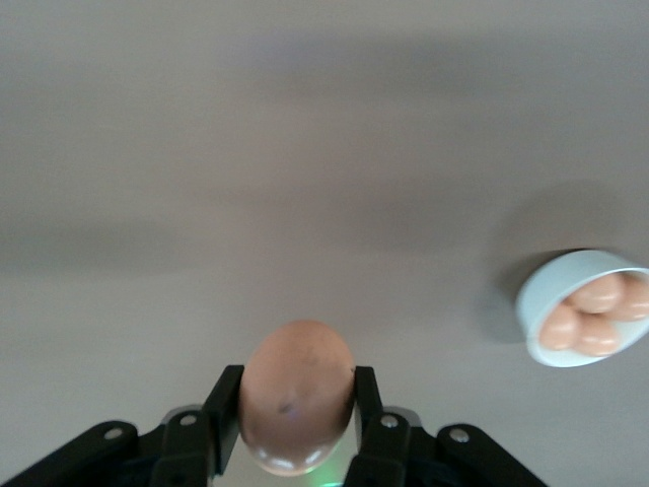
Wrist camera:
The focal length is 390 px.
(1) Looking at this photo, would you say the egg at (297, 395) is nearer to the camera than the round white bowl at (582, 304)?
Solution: Yes.
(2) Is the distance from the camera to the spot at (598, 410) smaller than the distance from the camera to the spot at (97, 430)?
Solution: No.
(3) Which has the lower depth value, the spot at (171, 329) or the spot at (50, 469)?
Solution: The spot at (50, 469).
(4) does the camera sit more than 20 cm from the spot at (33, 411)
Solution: Yes.
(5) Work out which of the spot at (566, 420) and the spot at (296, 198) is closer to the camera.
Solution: The spot at (296, 198).
